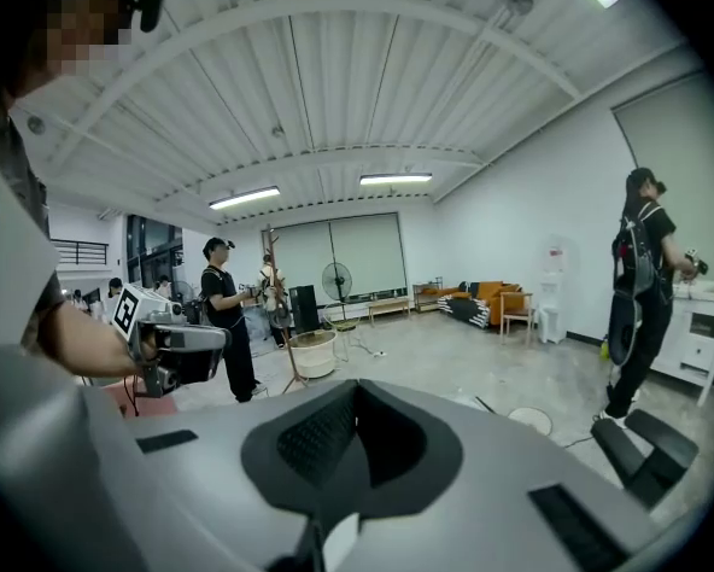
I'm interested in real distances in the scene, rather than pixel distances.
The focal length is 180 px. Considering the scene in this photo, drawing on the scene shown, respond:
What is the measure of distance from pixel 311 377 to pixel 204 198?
3.234 m

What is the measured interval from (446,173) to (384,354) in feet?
11.634

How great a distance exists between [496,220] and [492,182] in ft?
2.151

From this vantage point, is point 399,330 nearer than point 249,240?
Yes

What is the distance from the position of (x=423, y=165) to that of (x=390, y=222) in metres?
1.700

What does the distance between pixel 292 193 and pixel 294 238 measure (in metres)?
1.158

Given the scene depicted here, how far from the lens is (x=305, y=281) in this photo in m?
4.308

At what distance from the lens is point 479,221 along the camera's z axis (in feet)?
9.816

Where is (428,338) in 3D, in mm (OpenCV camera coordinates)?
(1093, 796, 2598)

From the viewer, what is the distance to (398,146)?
7.375 ft

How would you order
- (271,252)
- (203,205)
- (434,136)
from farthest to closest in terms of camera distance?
(203,205), (434,136), (271,252)

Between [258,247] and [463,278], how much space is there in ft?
15.794

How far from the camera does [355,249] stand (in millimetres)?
4370

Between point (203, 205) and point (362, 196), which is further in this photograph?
point (362, 196)

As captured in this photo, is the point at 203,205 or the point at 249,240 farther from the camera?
the point at 249,240

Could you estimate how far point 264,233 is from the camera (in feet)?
13.378

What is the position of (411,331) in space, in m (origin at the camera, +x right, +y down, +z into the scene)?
(0.956, 0.786, 3.036)

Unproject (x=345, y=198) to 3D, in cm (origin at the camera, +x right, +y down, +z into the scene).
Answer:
(-26.5, -202.4, 398.3)

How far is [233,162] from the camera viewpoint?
192.2 cm

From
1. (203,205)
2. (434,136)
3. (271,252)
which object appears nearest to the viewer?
(271,252)

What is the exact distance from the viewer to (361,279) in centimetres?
444.6

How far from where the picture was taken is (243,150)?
69.51 inches

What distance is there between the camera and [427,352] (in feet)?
7.097
